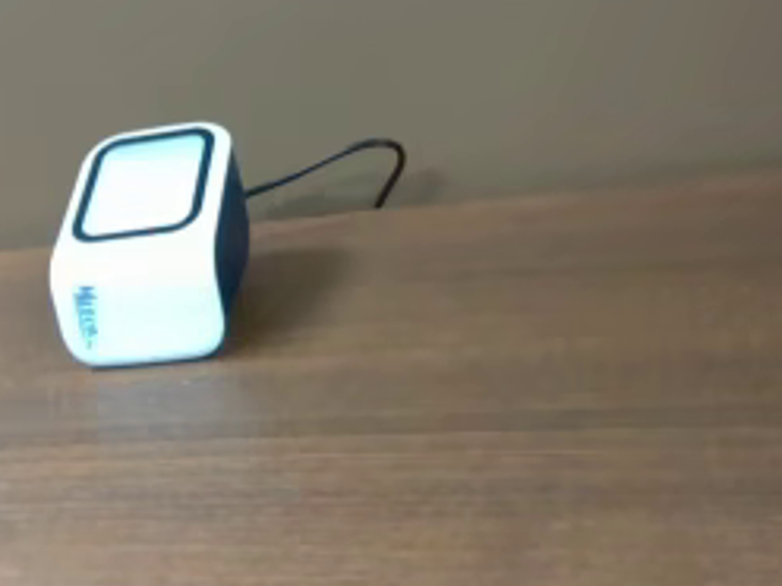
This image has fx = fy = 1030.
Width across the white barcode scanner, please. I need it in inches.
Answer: 3.9 inches
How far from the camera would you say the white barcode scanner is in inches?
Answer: 20.6 inches
